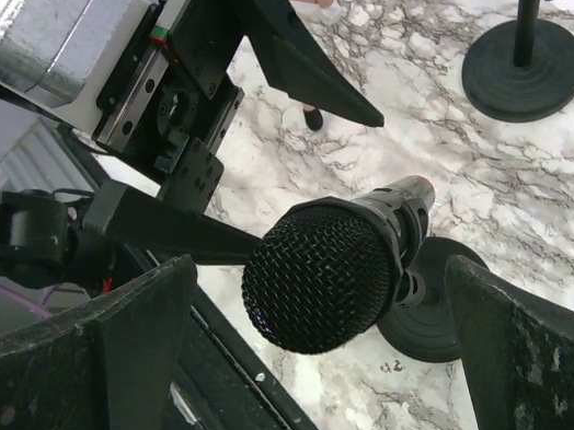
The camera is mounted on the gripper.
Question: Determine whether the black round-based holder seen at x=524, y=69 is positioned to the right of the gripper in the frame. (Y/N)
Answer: Y

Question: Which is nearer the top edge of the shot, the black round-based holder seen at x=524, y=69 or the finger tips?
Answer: the black round-based holder seen at x=524, y=69

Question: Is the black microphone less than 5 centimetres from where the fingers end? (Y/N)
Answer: Y

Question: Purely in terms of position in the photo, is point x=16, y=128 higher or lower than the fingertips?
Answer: higher

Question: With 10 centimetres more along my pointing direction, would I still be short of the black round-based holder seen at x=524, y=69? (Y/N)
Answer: Y

